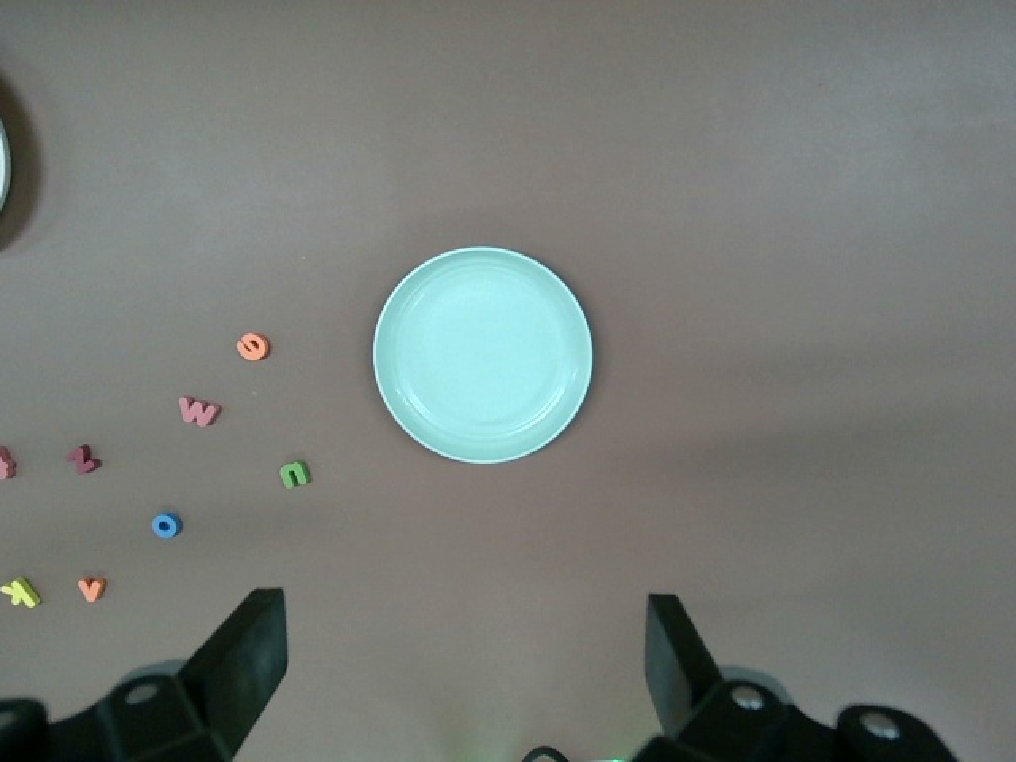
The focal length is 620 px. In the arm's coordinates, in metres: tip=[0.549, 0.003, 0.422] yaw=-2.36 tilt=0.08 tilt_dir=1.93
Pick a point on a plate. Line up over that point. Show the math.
Plate: pixel (481, 337)
Going straight down, the gripper lands at: (510, 363)
Offset right in the image ≈ -0.026 m
Offset up in the image ≈ 0.025 m
Image right, in the arm's axes = (cos(yaw), sin(yaw)) = (cos(-2.36), sin(-2.36)) = (-0.710, -0.704)
Image up, in the arm's axes = (-sin(yaw), cos(yaw)) = (0.704, -0.710)
Move = offset right × image right + offset up × image up = -0.026 × (-0.710, -0.704) + 0.025 × (0.704, -0.710) = (0.036, 0.001) m
Target = tip + move = (0.549, 0.003) + (0.036, 0.001) = (0.585, 0.004) m
Length of the move = √(0.036² + 0.001²) = 0.036 m
Lined up already (within 0.02 m)? 0.036 ≥ 0.02, so no
